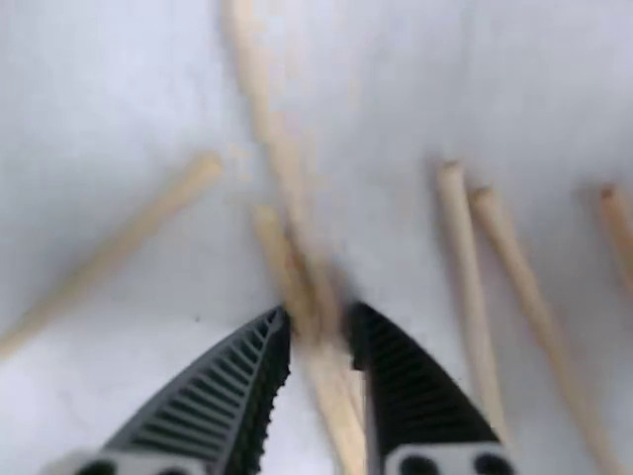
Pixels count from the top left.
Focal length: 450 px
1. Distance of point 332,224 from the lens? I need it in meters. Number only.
0.114
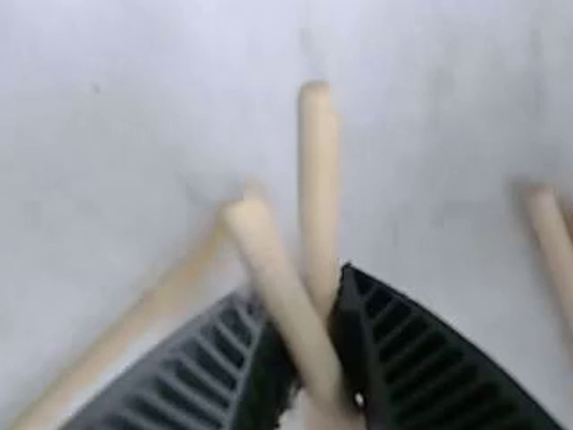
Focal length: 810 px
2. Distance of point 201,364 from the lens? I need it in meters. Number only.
0.107
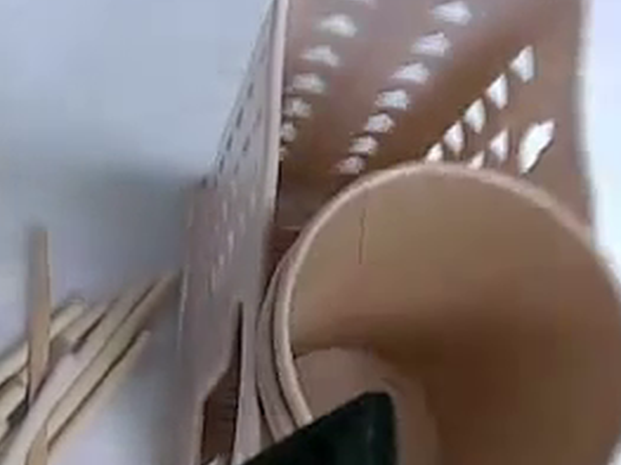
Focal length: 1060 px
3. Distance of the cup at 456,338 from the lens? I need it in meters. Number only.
0.287
